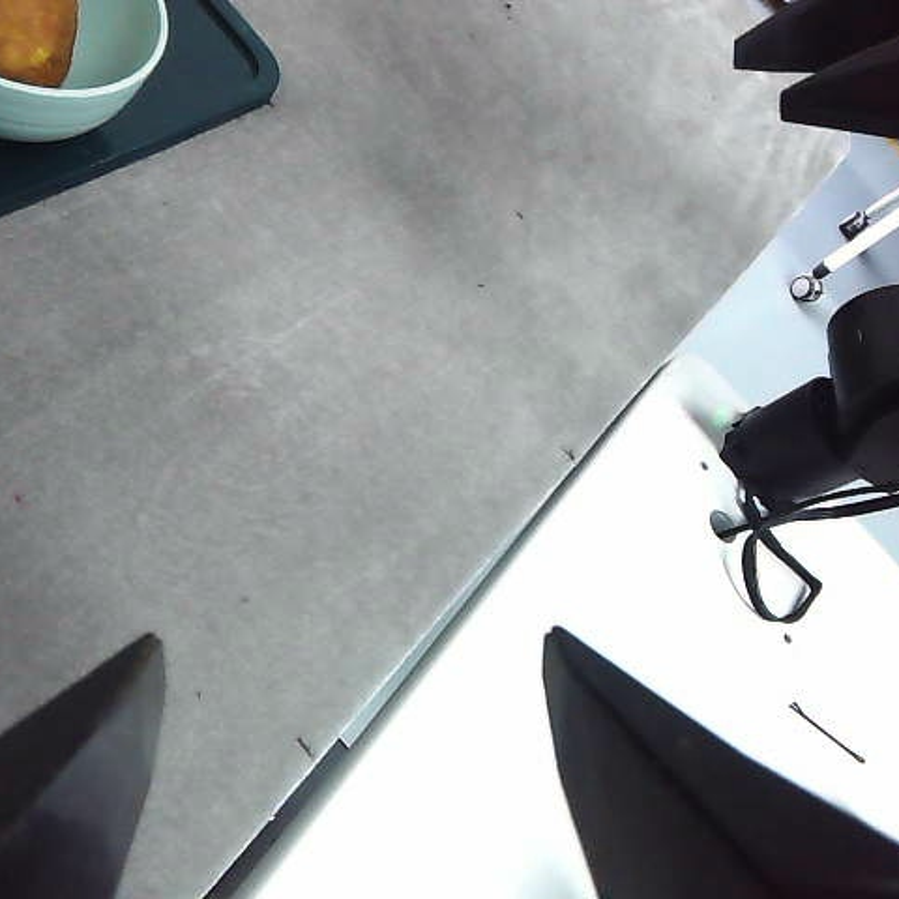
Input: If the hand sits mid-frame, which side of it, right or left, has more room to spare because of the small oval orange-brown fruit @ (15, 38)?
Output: right
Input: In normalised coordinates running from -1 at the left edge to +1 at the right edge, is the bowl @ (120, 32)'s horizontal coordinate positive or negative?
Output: negative
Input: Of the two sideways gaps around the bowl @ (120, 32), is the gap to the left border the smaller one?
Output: yes
